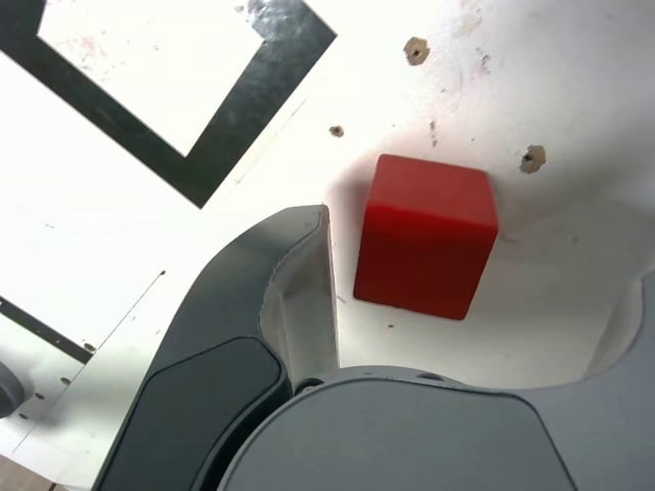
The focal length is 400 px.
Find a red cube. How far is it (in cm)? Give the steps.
Position in the image: (426, 234)
Edge pixels: (363, 224), (491, 250)
Span in the image = √((491 - 363)² + (250 - 224)²) = 131 px
Actual span ≈ 3.7 cm
Depth = focal length · actual span / span in the image = 400 · 3.7 / 131 = 11.3 cm
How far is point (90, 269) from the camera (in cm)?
22.7
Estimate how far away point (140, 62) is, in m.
0.151
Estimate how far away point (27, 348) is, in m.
0.295
